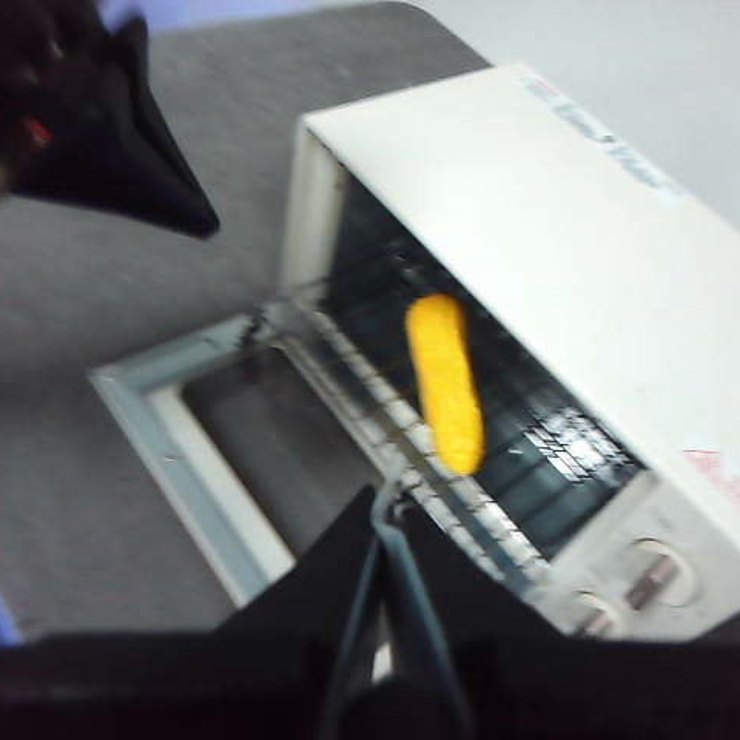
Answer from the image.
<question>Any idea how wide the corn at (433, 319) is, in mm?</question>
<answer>Maybe 35 mm.</answer>
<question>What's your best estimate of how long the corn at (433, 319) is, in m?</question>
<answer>My estimate is 0.126 m.</answer>
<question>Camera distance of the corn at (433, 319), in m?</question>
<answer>I'd estimate 0.465 m.</answer>
